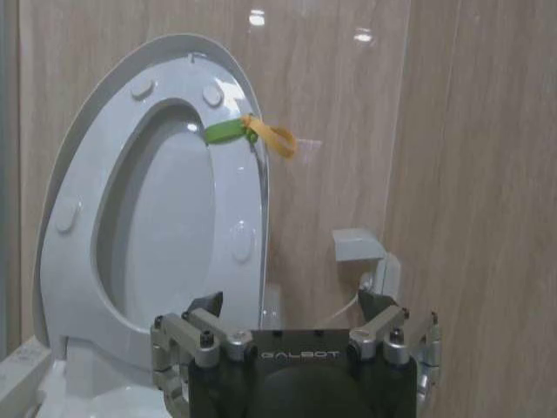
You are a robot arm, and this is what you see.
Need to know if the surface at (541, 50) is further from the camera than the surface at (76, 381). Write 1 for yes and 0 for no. 0
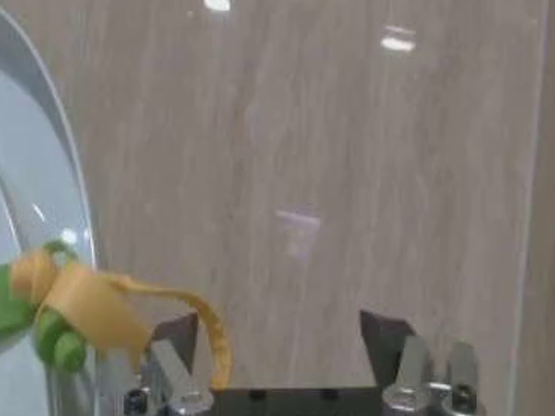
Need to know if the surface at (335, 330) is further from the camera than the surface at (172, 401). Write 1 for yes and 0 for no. 1
